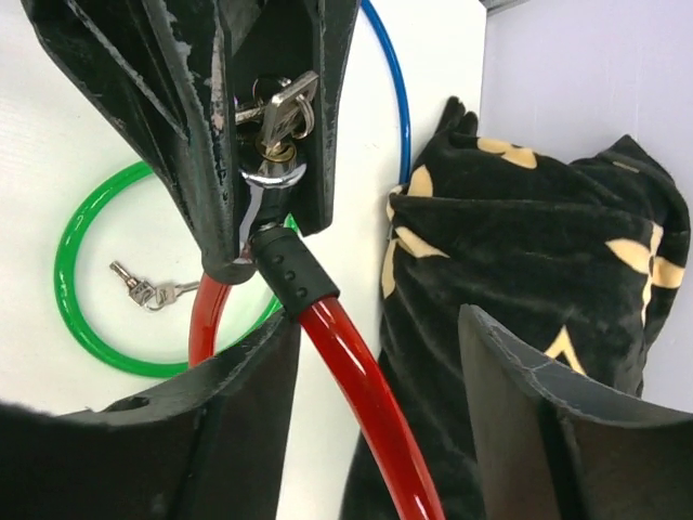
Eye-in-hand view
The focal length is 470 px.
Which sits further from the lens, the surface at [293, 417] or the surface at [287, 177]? the surface at [293, 417]
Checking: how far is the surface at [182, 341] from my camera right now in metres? 0.423 meters
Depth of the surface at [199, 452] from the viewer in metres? 0.073 meters
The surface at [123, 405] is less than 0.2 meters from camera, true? yes
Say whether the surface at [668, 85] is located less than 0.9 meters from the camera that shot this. yes
